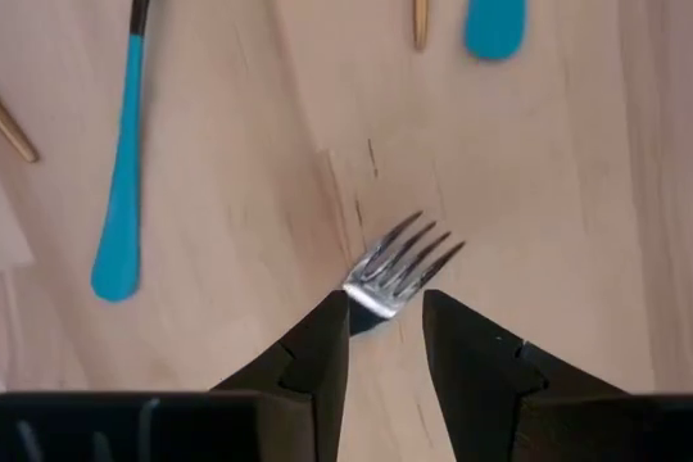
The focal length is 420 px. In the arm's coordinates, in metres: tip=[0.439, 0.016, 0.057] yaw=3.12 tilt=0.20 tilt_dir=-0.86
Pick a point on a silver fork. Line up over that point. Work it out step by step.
Silver fork: pixel (385, 281)
Going straight down, the gripper lands at: (401, 250)
Offset right in the image: about -0.007 m
Offset up in the image: about -0.014 m
Image right, in the arm's axes = (cos(yaw), sin(yaw)) = (cos(3.12), sin(3.12)) = (-1.000, 0.022)
Image up, in the arm's axes = (-sin(yaw), cos(yaw)) = (-0.022, -1.000)
Move = offset right * image right + offset up * image up = -0.007 * (-1.000, 0.022) + (-0.014) * (-0.022, -1.000) = (0.007, 0.014) m
New position = tip + move = (0.439, 0.016) + (0.007, 0.014) = (0.446, 0.030) m
Length of the move = sqrt(0.007^2 + 0.014^2) = 0.016 m
Lined up to begin with (within 0.02 m)? 0.016 < 0.02, so yes
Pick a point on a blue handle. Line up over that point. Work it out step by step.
Blue handle: pixel (114, 277)
Going straight down, the gripper lands at: (401, 250)
Offset right in the image: about -0.125 m
Offset up in the image: about -0.017 m
Image right, in the arm's axes = (cos(yaw), sin(yaw)) = (cos(3.12), sin(3.12)) = (-1.000, 0.022)
Image up, in the arm's axes = (-sin(yaw), cos(yaw)) = (-0.022, -1.000)
Move = offset right * image right + offset up * image up = -0.125 * (-1.000, 0.022) + (-0.017) * (-0.022, -1.000) = (0.125, 0.014) m
New position = tip + move = (0.439, 0.016) + (0.125, 0.014) = (0.564, 0.030) m
Length of the move = sqrt(0.125^2 + 0.014^2) = 0.126 m
Lined up to begin with (within 0.02 m)? 0.126 >= 0.02, so no
